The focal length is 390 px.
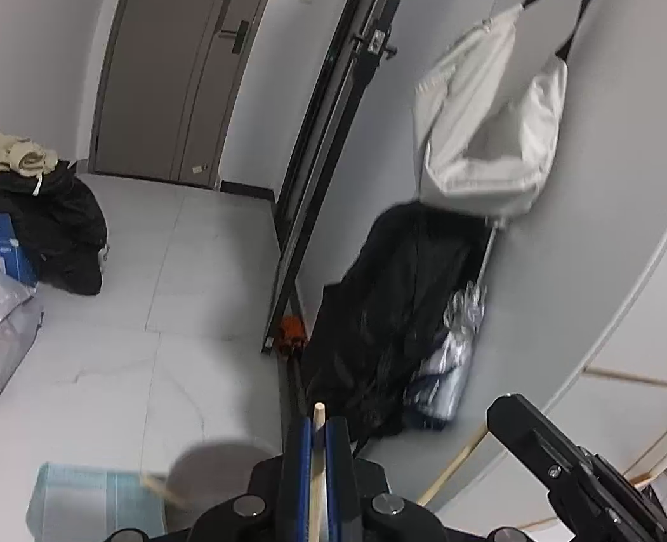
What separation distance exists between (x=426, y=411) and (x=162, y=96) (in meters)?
2.290

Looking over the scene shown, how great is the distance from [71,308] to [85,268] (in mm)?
143

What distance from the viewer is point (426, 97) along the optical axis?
43.8 centimetres

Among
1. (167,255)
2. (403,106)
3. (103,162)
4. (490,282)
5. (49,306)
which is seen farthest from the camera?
(103,162)

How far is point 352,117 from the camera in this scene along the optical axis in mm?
899

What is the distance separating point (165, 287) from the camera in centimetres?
139.2

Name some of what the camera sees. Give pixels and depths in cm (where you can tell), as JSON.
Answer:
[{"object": "teal checked tablecloth", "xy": [87, 510], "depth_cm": 29.9}, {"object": "white bag", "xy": [494, 129], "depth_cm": 47.8}, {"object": "grey utensil holder", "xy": [214, 472], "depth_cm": 26.5}, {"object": "wooden chopstick", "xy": [314, 510]}]

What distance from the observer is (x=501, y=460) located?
0.462 m

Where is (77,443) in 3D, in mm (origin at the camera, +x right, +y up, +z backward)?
(-621, -394, -730)

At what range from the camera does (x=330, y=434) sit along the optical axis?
111mm

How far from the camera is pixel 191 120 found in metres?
2.168

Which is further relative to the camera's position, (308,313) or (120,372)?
(308,313)

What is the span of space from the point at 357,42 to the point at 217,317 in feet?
3.286

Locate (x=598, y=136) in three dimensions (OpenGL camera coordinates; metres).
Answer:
(0.328, 0.183, -0.388)

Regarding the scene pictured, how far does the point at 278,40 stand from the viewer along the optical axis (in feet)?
6.603

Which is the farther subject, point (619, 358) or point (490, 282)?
point (490, 282)

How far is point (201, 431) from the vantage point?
35.78 inches

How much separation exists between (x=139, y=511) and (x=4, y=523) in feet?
1.845
